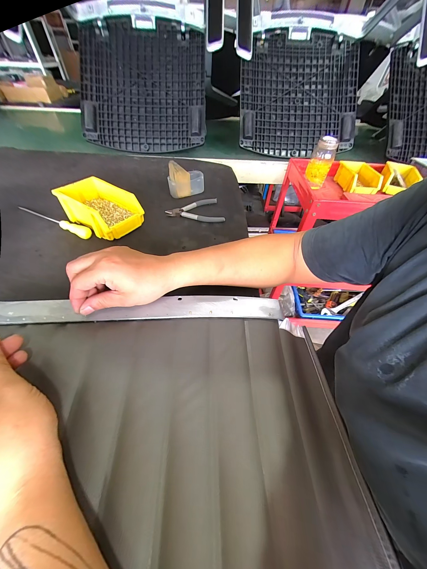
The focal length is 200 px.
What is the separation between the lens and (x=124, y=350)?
0.832ft

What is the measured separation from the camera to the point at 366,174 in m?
0.775

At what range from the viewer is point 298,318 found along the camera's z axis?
3.615ft

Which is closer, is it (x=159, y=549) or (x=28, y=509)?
(x=28, y=509)

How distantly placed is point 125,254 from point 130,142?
88.3 cm

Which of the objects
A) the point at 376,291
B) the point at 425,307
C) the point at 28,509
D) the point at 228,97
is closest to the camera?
the point at 28,509

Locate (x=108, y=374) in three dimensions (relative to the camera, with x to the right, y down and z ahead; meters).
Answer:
(-0.122, 0.104, 0.234)

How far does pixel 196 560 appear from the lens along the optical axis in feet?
0.514

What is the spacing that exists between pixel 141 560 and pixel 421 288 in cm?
33.8

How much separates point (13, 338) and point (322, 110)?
129.6 centimetres

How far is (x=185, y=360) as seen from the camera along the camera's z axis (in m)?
0.251

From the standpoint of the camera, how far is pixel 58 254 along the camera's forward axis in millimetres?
403

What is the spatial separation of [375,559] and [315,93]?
1365 mm

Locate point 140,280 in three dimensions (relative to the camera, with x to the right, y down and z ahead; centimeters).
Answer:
(-9.3, -0.5, 26.1)

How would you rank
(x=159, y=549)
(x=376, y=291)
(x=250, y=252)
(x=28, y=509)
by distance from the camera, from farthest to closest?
1. (x=250, y=252)
2. (x=376, y=291)
3. (x=159, y=549)
4. (x=28, y=509)

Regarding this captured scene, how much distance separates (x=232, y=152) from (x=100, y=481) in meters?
1.143

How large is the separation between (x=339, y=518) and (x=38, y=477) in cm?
26.2

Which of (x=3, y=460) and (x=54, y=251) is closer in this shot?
(x=3, y=460)

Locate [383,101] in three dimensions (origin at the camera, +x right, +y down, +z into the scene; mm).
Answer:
(1042, -1118, 1243)

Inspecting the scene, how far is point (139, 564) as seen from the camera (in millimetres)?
154

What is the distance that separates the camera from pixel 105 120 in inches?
33.98

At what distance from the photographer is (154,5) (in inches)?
31.93
